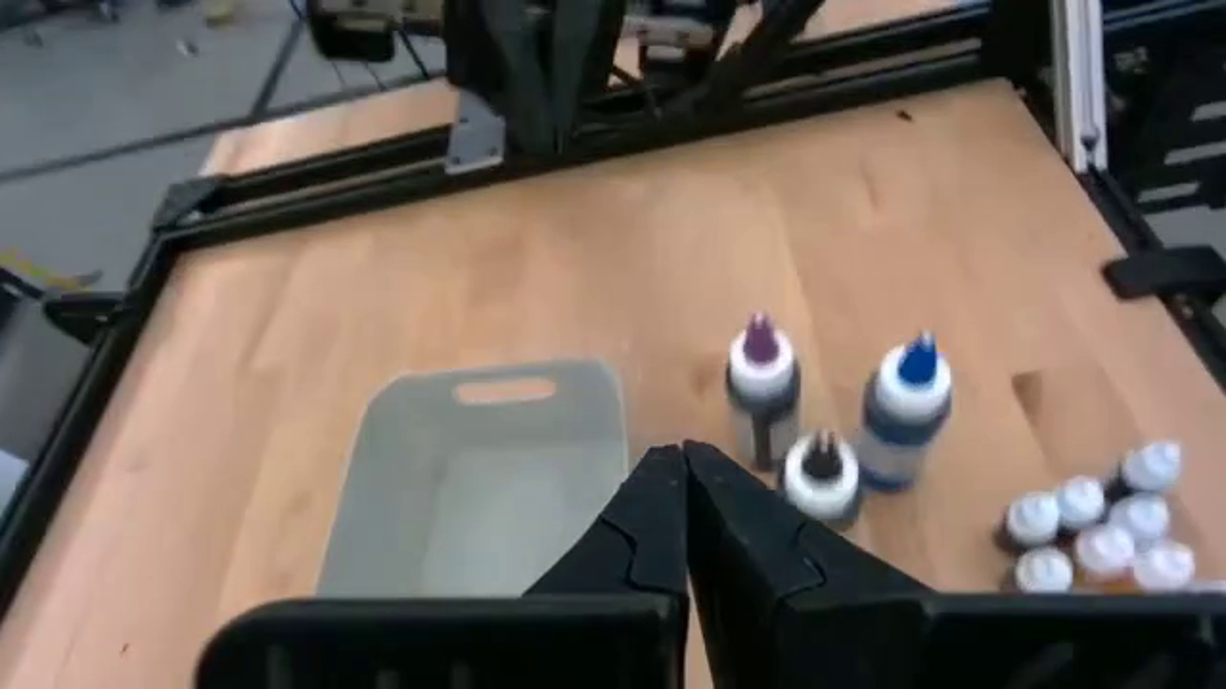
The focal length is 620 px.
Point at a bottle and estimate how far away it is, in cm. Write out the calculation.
Location: (908, 393)
Edges: (865, 393), (938, 430)
Size in the image = √((938 - 865)² + (430 - 393)²) = 82 px
True size ≈ 3.1 cm
Distance = focal length × true size / size in the image = 620 × 3.1 / 82 = 23.4 cm
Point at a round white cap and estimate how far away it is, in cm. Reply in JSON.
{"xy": [1044, 565], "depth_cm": 25.1}
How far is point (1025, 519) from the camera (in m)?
0.262
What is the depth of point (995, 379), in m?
0.332
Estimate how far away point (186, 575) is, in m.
0.380
